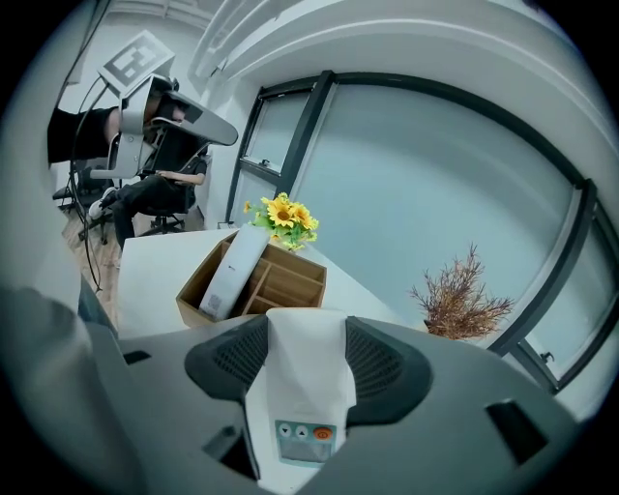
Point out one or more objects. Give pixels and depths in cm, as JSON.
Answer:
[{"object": "container", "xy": [282, 283], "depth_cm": 24.1}]

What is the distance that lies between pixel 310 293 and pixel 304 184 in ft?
3.07

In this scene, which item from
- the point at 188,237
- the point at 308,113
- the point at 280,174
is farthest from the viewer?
the point at 280,174

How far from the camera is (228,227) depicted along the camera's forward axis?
1574 mm

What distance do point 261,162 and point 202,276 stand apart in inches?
53.98

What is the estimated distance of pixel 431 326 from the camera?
0.835 ft

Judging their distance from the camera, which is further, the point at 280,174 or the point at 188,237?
the point at 280,174

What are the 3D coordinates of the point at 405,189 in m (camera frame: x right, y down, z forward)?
(0.480, -0.278, 0.621)

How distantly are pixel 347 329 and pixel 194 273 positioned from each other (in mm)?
215

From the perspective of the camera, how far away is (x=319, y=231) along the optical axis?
989mm

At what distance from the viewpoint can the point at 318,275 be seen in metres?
0.28

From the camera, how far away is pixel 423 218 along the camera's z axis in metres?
0.59

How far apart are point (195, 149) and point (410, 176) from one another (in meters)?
0.82

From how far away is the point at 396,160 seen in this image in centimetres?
62.1

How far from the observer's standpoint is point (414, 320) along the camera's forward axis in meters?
0.66

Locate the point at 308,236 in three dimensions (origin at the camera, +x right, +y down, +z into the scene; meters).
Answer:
(-0.002, -0.030, 0.443)

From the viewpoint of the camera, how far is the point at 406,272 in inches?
26.52

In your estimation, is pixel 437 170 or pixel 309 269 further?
pixel 437 170
